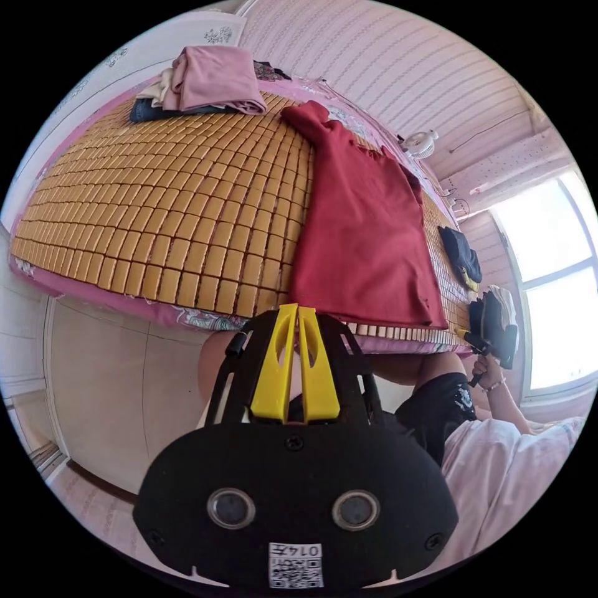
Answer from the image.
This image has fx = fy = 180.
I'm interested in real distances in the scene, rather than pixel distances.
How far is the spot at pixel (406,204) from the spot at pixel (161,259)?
About 62 centimetres.
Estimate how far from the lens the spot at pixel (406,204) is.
About 44 centimetres.
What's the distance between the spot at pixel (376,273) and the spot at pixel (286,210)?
About 19 centimetres.
